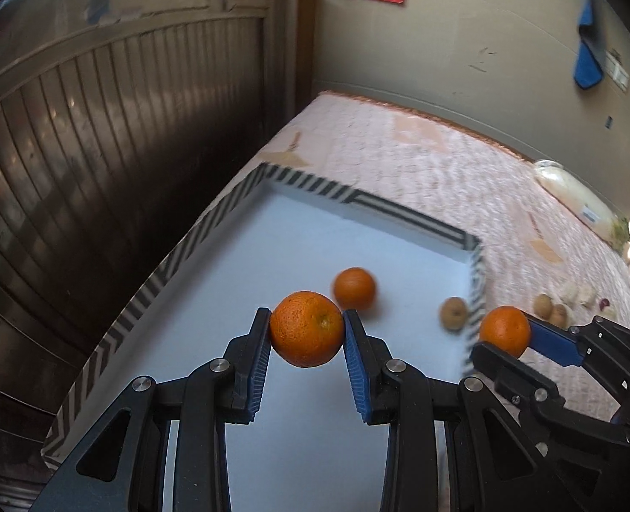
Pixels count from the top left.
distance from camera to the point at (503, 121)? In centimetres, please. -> 56.4 cm.
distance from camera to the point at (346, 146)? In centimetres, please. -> 35.7 cm.
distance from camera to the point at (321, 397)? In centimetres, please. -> 15.2 cm.
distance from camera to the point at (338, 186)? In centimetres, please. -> 23.5 cm.
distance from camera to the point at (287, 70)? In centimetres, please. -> 55.4 cm.
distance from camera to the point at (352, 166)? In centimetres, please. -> 32.2 cm.
